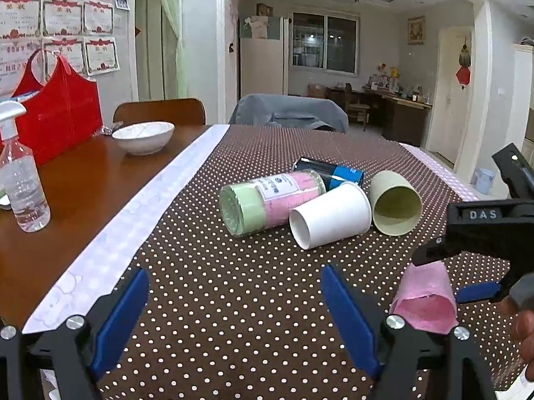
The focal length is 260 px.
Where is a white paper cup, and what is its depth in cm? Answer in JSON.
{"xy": [332, 214], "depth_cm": 28.3}
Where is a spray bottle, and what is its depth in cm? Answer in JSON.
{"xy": [21, 180], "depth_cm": 30.5}
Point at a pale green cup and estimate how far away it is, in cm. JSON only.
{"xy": [396, 202], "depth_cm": 34.3}
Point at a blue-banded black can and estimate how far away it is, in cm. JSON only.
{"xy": [336, 171], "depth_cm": 36.3}
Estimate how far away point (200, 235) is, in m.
0.33
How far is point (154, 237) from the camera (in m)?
0.33
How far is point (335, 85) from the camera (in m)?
4.44
